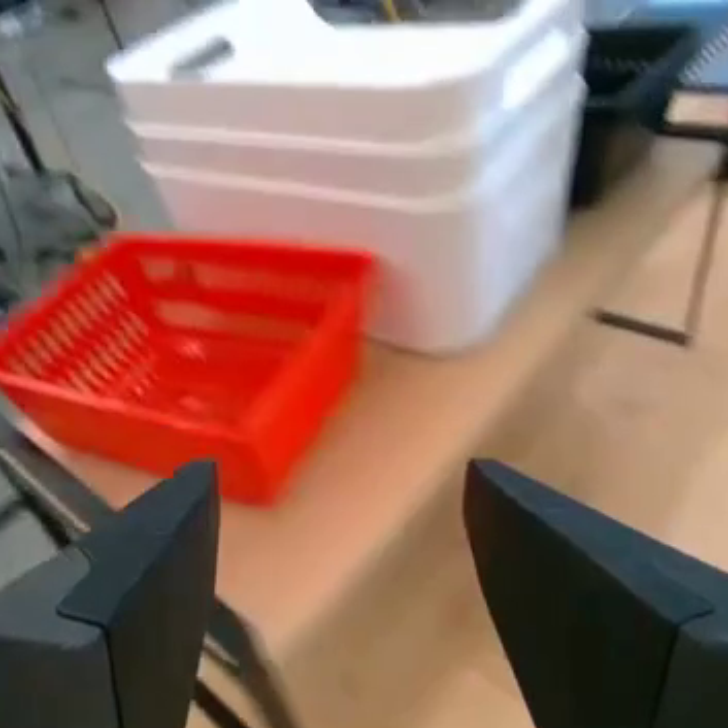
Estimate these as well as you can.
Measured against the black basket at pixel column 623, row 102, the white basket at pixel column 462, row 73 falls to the left in the image.
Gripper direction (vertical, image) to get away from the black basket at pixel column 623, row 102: down.
